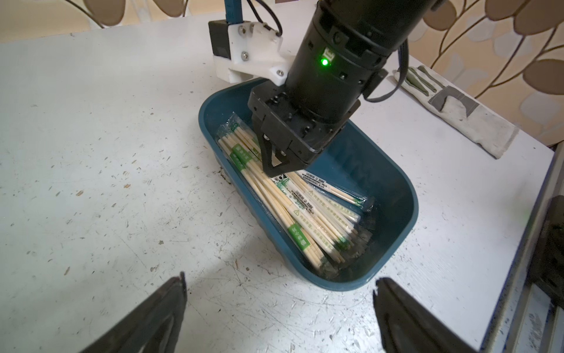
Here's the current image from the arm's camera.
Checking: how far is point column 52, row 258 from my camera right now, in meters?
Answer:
0.185 m
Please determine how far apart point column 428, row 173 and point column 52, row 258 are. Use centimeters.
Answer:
48.3 cm
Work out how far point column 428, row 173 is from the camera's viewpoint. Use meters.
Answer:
0.323 m
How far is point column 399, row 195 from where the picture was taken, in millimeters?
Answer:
229 mm
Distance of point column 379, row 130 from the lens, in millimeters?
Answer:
360 mm
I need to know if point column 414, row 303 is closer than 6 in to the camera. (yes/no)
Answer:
yes
